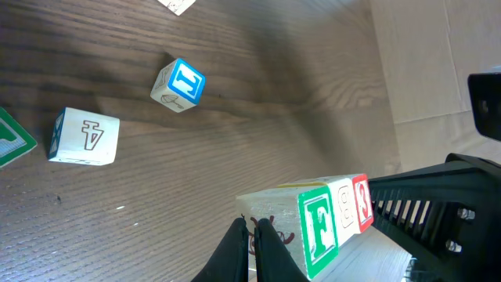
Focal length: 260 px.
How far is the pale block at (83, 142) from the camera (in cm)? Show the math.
Real size ≈ 3.1 cm
Edge pixels: (81, 163), (88, 112)
Size in the image = √((88 − 81)² + (163 − 112)²) = 51 px
Distance from the camera = focal length × real size ÷ size in the image = 260 × 3.1 ÷ 51 = 15.8 cm
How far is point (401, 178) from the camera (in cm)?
16.1
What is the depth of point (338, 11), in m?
0.575
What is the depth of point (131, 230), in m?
0.191
